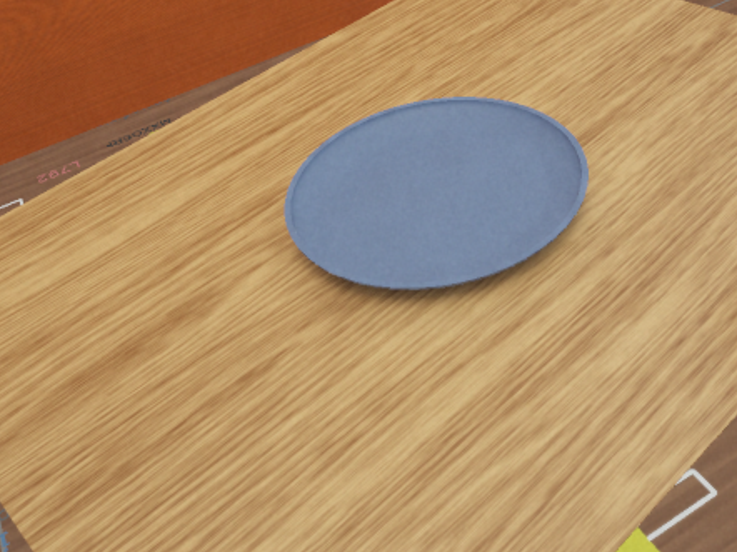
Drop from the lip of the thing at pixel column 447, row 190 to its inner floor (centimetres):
0.9 centimeters
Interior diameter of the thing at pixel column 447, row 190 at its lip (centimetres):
16.3 centimeters
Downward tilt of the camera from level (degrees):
42°
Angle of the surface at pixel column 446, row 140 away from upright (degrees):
90°
